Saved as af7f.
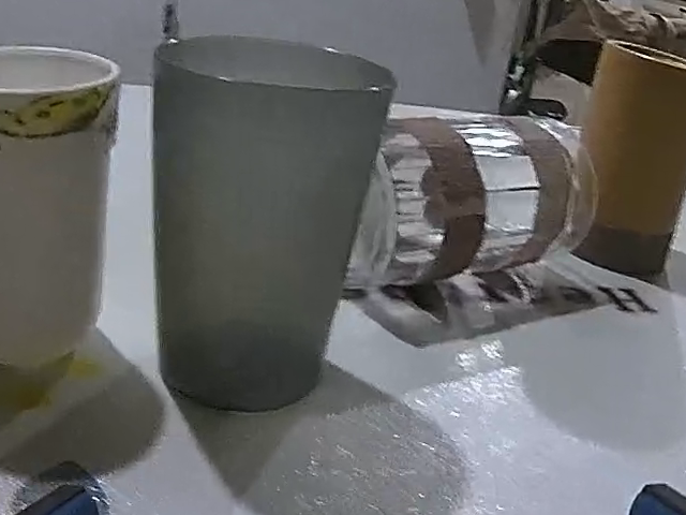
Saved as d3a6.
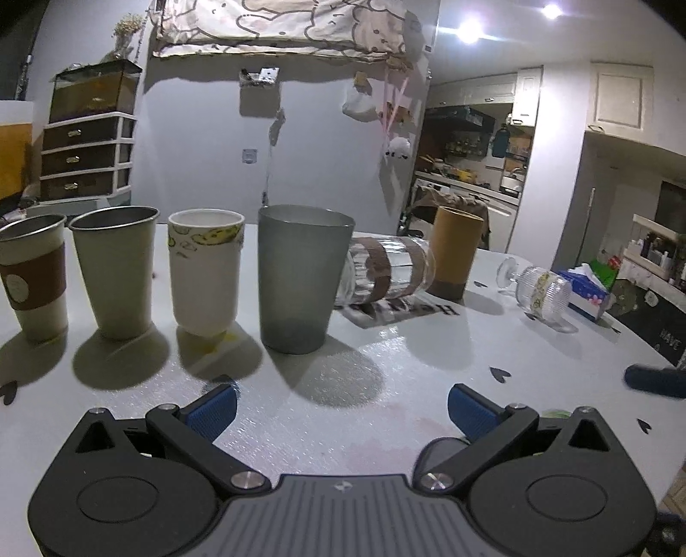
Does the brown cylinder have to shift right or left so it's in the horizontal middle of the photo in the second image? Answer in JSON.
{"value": "left"}
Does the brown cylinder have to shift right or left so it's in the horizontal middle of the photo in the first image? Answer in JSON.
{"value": "left"}
